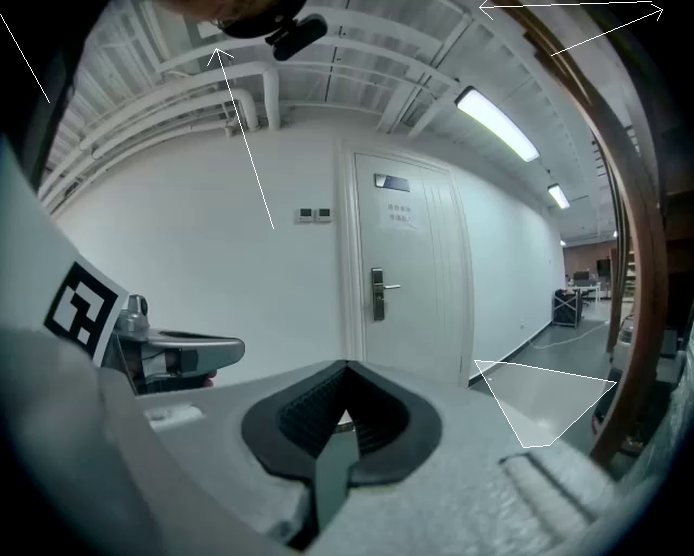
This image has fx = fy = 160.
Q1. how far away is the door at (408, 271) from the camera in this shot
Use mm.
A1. 1057 mm

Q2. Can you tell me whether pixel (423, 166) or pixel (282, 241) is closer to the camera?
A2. Pixel (282, 241)

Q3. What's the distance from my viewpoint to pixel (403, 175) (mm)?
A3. 1097 mm

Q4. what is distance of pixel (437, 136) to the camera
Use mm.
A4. 1239 mm

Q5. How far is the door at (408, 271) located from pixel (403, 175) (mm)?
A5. 742 mm

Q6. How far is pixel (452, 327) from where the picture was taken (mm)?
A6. 1121 mm

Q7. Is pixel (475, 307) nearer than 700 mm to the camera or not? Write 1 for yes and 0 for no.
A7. 0

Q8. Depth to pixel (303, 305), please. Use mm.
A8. 887 mm

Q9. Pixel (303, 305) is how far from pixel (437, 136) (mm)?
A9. 2006 mm

